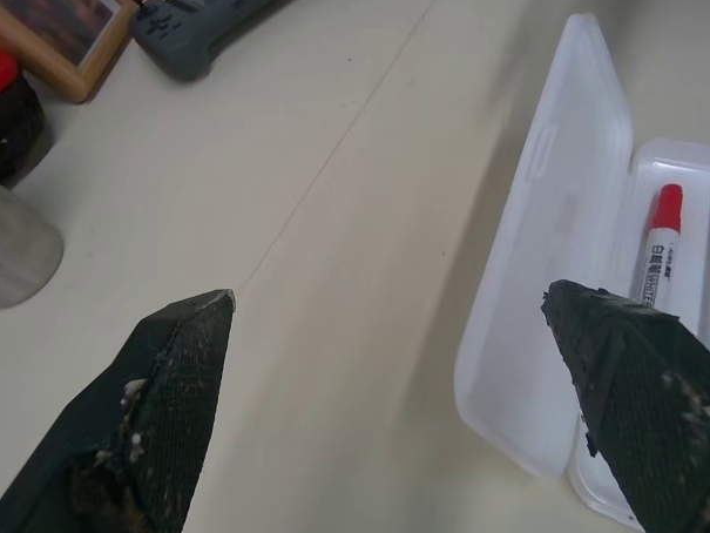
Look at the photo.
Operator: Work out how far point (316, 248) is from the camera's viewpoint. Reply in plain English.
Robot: Close to 11.4 inches.
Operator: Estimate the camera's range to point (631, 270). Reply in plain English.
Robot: I'd say 9.4 inches.
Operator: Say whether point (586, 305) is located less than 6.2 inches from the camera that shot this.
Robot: Yes
